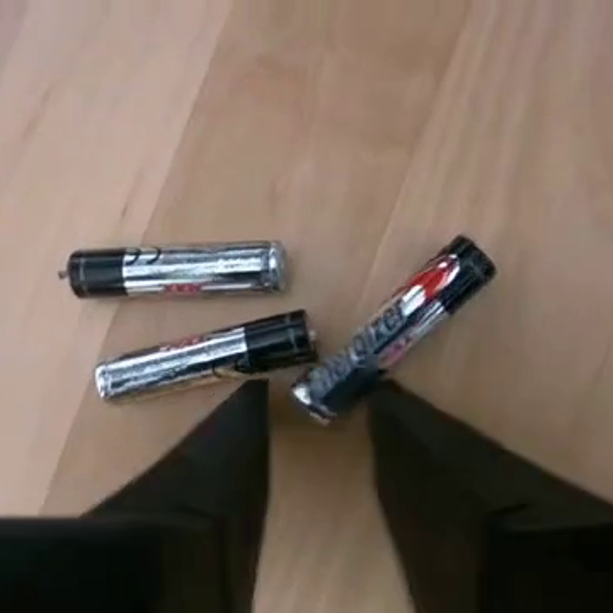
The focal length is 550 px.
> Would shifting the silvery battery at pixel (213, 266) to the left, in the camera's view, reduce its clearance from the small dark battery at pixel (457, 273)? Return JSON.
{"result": "no"}
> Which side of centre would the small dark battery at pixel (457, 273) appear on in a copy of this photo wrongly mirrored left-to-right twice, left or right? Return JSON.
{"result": "right"}
